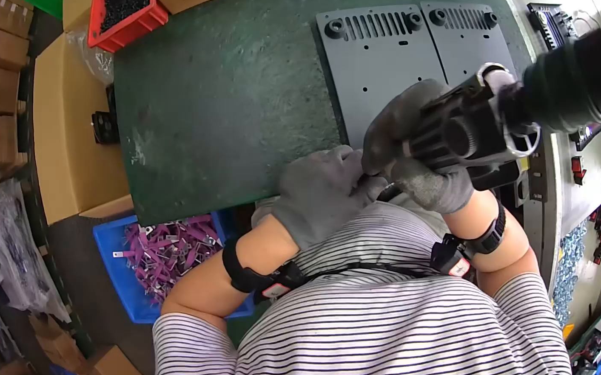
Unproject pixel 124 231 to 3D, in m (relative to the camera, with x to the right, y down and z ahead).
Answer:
(-0.547, 0.145, 0.674)

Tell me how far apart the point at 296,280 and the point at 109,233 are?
0.602m

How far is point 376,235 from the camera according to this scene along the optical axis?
34.9 centimetres

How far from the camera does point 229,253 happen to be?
289 millimetres

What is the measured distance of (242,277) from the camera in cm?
28.3

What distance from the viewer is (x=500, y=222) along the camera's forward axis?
22.5cm

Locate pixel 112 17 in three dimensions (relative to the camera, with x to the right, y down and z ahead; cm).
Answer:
(-31.2, -27.2, 27.5)

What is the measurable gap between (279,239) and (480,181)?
20.6 cm

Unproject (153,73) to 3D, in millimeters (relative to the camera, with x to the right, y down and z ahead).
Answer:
(-216, -163, 312)

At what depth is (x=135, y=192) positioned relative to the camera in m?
0.332

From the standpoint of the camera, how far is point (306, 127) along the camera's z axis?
12.14 inches

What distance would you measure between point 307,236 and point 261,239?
0.052 meters

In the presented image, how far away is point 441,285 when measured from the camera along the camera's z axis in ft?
0.753

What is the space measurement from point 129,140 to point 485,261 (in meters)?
0.501

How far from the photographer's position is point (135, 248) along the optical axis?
64.8cm

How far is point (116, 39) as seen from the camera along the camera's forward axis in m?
0.279

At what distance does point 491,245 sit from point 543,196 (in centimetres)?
30.8
